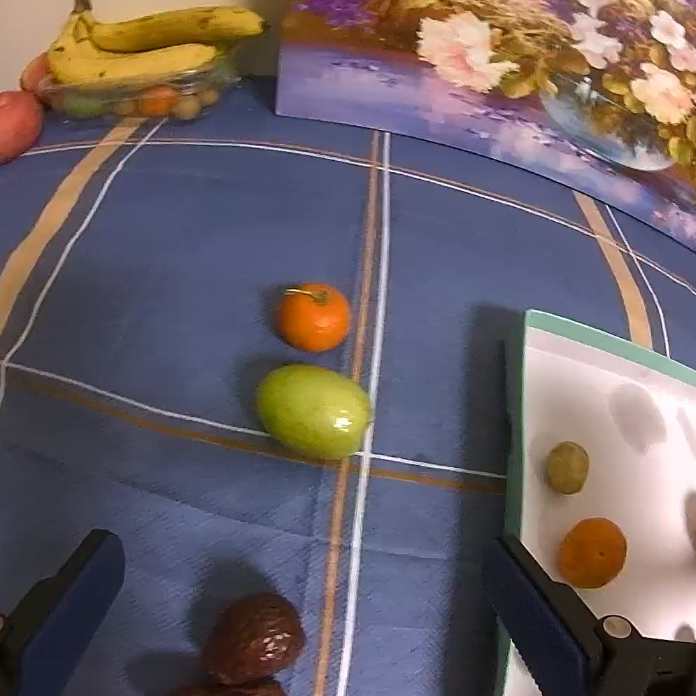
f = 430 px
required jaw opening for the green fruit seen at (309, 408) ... 4.9 cm
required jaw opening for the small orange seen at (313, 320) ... 3.6 cm
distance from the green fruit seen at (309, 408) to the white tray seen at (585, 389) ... 18.0 cm
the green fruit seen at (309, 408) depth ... 17.6 cm
